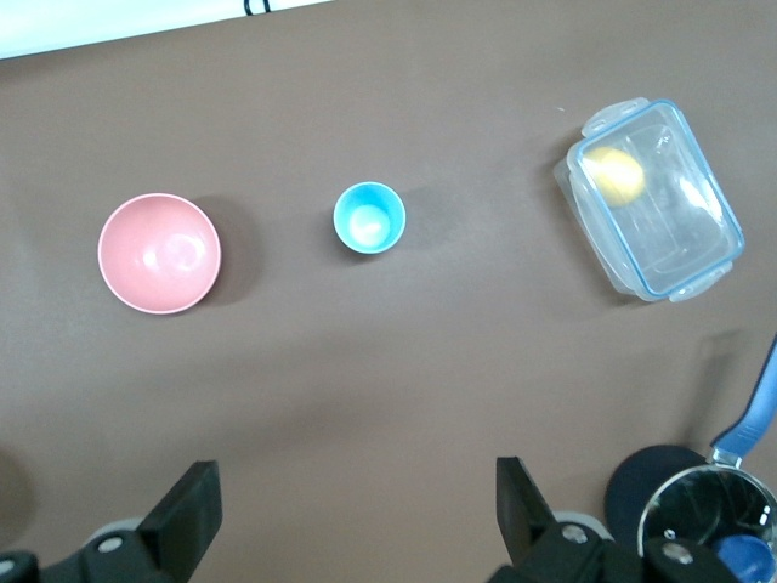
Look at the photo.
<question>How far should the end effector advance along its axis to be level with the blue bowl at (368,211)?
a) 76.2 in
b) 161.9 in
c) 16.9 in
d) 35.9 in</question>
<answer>c</answer>
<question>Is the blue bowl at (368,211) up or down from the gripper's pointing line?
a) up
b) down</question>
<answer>a</answer>
